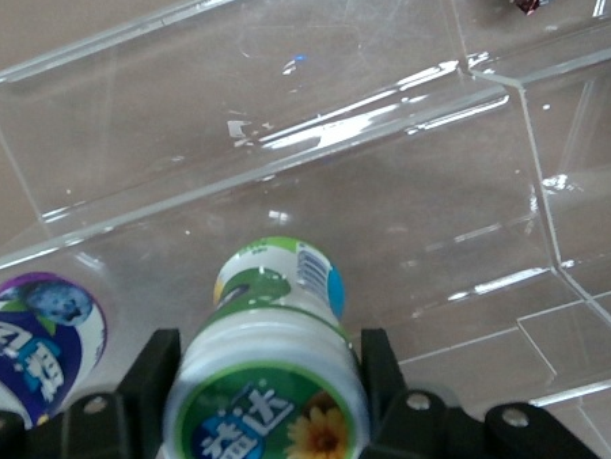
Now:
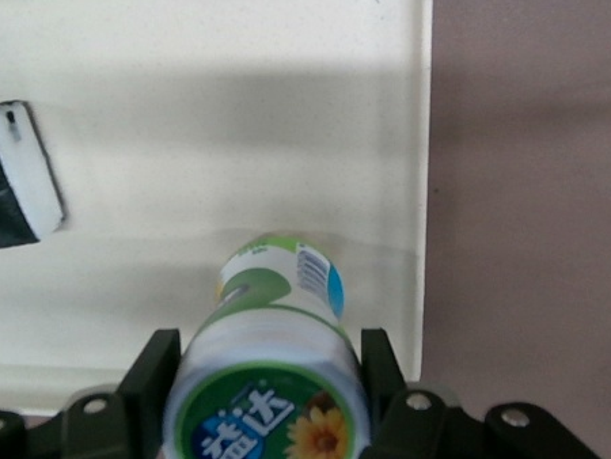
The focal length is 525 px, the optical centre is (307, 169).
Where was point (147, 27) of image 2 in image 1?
out of view
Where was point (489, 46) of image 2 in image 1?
out of view
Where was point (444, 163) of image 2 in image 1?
out of view
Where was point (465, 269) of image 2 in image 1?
out of view
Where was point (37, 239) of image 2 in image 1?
out of view
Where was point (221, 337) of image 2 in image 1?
moved
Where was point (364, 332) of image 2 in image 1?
on the gripper
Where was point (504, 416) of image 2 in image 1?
on the gripper
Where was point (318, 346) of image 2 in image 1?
moved
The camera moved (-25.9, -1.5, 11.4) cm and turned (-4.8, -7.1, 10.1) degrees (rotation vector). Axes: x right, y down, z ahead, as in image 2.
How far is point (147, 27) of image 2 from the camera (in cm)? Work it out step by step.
Match in image 1: out of view, so can't triangulate
Depth by eye ~ 20.0 cm
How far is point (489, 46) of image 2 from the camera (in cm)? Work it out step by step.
Match in image 1: out of view, so can't triangulate
Depth by eye ~ 19.2 cm
